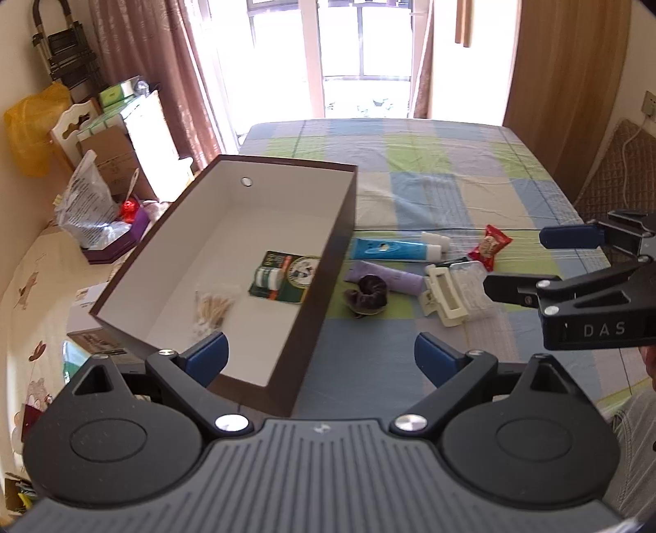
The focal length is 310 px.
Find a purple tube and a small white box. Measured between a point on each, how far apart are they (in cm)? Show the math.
Purple tube: pixel (404, 281), depth ≈ 41.1 cm
Small white box: pixel (84, 316), depth ≈ 53.1 cm
Gap across the image ≈ 65.9 cm
Depth gap = 53.1 - 41.1 = 12.0 cm
Total distance = sqrt(gap across the image^2 + depth gap^2) = sqrt(65.9^2 + 12.0^2) = 67.0 cm
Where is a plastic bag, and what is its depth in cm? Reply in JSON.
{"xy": [88, 197], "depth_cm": 87.4}
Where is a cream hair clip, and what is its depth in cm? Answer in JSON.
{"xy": [445, 301], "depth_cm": 38.0}
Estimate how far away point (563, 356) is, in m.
0.324
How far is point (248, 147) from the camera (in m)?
0.729
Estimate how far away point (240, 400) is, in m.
0.302
